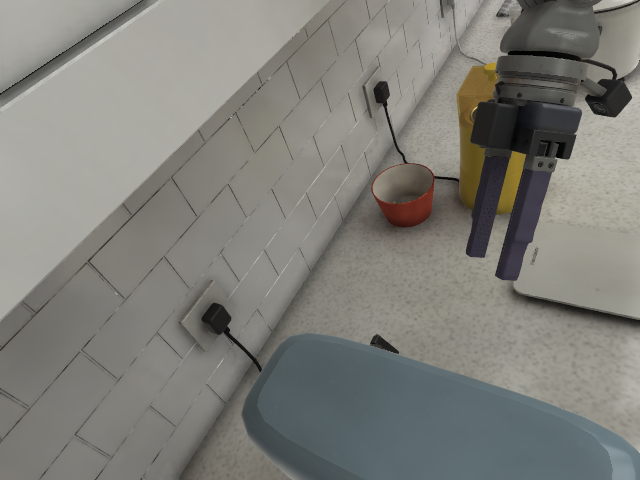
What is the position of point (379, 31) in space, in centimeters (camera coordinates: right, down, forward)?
(13.3, -46.8, 103.2)

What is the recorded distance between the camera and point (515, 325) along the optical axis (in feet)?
2.44

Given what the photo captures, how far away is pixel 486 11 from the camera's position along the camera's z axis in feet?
5.12

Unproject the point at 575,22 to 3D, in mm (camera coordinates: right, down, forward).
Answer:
(193, -164, 347)

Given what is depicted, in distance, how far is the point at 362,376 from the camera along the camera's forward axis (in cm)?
37.6

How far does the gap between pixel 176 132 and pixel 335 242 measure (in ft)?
2.58

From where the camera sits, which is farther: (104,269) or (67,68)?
(104,269)

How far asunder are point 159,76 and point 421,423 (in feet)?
0.94

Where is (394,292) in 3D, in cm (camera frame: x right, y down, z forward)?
(13.9, 9.8, 86.0)

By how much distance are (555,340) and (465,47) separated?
3.431ft

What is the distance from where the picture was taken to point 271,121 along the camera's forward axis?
774 millimetres

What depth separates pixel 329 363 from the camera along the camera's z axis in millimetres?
393

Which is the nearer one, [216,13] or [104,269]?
[216,13]

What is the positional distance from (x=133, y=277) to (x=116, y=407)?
17.5 centimetres

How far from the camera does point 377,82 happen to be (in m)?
1.04

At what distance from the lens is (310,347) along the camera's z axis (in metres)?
0.41

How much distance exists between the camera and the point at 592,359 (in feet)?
2.21

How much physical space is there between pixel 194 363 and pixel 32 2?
622mm

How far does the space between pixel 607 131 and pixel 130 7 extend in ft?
3.50

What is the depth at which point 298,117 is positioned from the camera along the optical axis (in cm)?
83.4

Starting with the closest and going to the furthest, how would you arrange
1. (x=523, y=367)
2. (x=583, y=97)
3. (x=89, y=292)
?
1. (x=89, y=292)
2. (x=523, y=367)
3. (x=583, y=97)

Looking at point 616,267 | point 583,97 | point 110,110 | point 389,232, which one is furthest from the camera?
point 583,97

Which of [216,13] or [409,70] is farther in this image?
[409,70]
